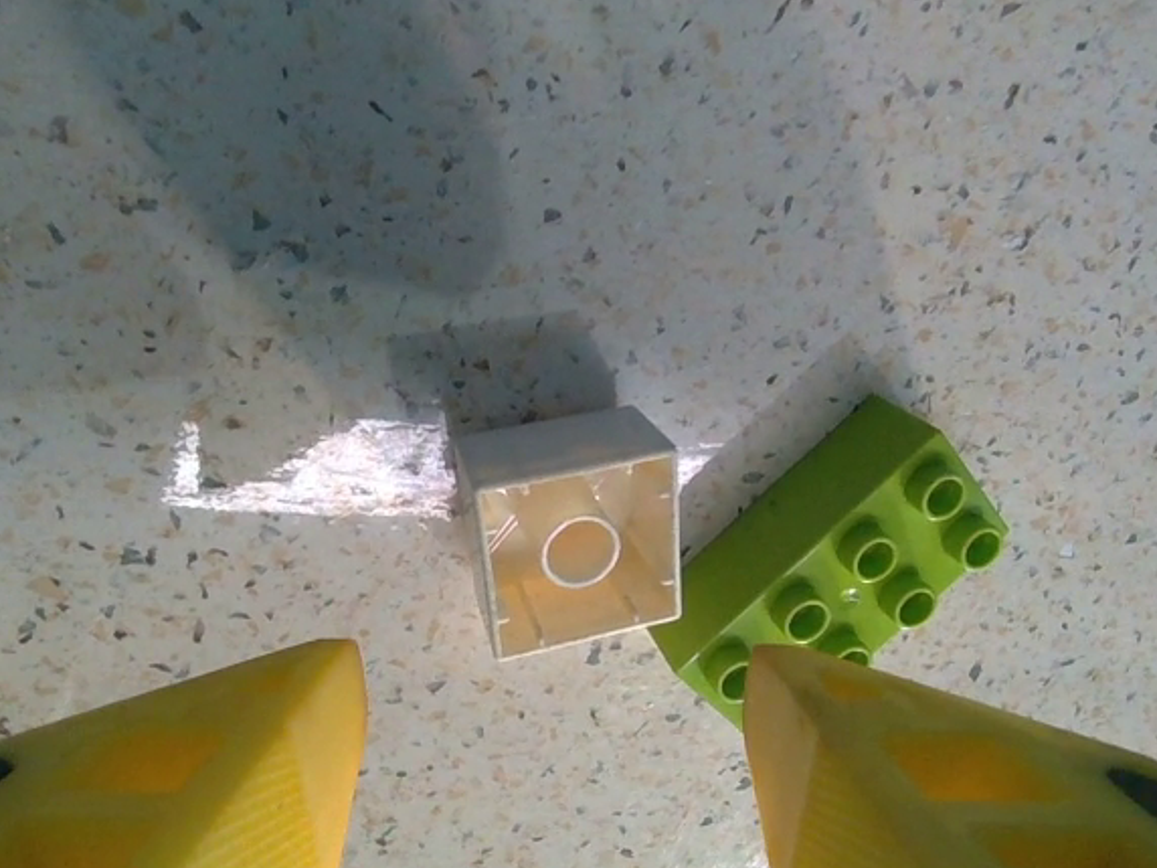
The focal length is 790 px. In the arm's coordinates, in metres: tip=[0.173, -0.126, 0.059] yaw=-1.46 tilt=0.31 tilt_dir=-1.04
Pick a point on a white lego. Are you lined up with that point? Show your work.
White lego: pixel (571, 496)
Where the gripper would land: (498, 557)
Gap right in the image: about 0.011 m
Gap up in the image: about 0.010 m
Image right, in the arm's axes = (cos(yaw), sin(yaw)) = (cos(-1.46), sin(-1.46)) = (0.111, -0.994)
Image up, in the arm's axes = (-sin(yaw), cos(yaw)) = (0.994, 0.111)
Move = gap right * image right + gap up * image up = 0.011 * (0.111, -0.994) + 0.010 * (0.994, 0.111) = (0.011, -0.010) m
Target = tip + move = (0.173, -0.126) + (0.011, -0.010) = (0.184, -0.136) m
Distance to move = sqrt(0.011^2 + (-0.010)^2) = 0.015 m
Lined up (within 0.02 m)? 0.015 < 0.02, so yes
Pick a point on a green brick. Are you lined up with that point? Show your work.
Green brick: pixel (840, 559)
Where the gripper would land: (498, 557)
Gap right in the image: about 0.062 m
Gap up in the image: about -0.011 m
Image right, in the arm's axes = (cos(yaw), sin(yaw)) = (cos(-1.46), sin(-1.46)) = (0.111, -0.994)
Image up, in the arm's axes = (-sin(yaw), cos(yaw)) = (0.994, 0.111)
Move = gap right * image right + gap up * image up = 0.062 * (0.111, -0.994) + (-0.011) * (0.994, 0.111) = (-0.004, -0.063) m
Target = tip + move = (0.173, -0.126) + (-0.004, -0.063) = (0.169, -0.189) m
Distance to move = sqrt((-0.004)^2 + (-0.063)^2) = 0.063 m
Lined up (within 0.02 m)? 0.063 >= 0.02, so no
